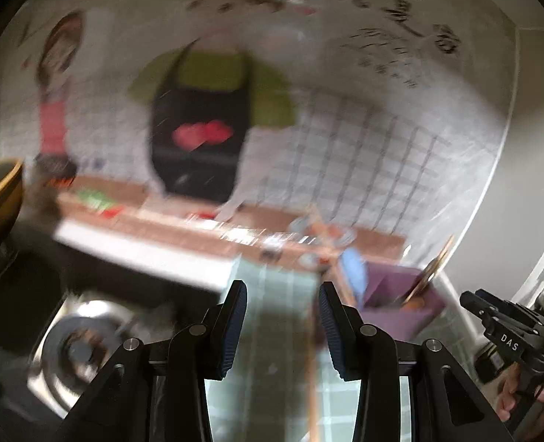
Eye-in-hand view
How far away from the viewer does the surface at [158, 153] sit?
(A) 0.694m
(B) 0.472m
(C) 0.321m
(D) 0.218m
(C) 0.321m

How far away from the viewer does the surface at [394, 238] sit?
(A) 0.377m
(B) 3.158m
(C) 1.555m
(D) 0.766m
(A) 0.377m

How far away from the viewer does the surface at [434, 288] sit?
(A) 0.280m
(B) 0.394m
(A) 0.280m

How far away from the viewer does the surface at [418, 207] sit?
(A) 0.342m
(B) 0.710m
(A) 0.342m

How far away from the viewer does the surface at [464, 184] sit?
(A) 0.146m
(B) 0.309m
(B) 0.309m

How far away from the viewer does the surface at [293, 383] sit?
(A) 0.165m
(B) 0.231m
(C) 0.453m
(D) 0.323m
(B) 0.231m

